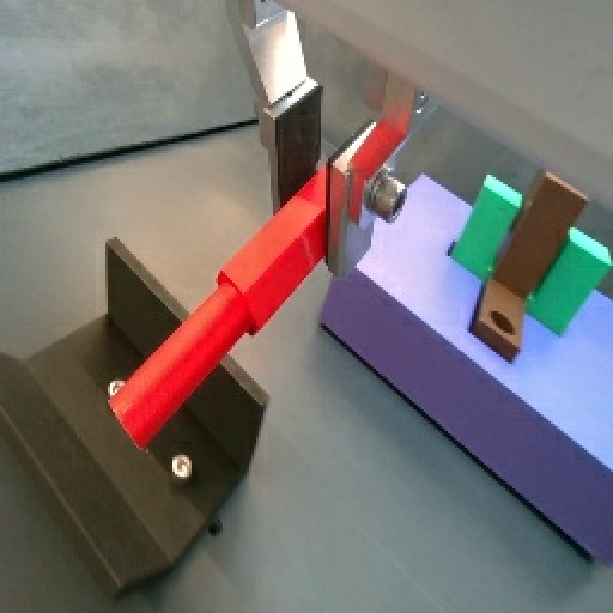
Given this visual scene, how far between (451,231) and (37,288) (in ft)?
1.14

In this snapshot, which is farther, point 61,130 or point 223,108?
point 223,108

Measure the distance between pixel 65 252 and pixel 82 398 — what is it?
0.364 ft

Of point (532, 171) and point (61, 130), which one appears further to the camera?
point (532, 171)

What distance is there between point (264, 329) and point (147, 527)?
13.7cm

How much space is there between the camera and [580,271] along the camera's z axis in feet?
0.93

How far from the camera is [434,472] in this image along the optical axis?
252 millimetres

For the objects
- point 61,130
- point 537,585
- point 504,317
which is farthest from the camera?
point 61,130

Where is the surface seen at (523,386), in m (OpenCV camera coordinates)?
(0.147, 0.040, 0.245)

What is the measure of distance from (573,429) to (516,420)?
0.03 m

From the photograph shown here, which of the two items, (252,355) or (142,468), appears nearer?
(142,468)

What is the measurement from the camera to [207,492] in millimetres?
190

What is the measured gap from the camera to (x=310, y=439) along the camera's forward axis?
0.780 feet

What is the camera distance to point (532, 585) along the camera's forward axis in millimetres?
222

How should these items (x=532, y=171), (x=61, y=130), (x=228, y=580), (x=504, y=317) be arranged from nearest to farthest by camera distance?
1. (x=228, y=580)
2. (x=504, y=317)
3. (x=61, y=130)
4. (x=532, y=171)

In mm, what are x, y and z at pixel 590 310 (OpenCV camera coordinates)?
(280, 3, 356)

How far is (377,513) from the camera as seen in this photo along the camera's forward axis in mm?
220

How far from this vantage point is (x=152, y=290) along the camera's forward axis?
0.666ft

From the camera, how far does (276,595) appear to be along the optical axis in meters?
0.18

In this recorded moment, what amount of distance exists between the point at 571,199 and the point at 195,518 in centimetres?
28.9

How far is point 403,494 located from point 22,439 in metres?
0.20

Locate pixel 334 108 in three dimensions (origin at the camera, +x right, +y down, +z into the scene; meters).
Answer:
(0.051, -0.222, 0.559)

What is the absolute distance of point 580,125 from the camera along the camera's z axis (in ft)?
0.18
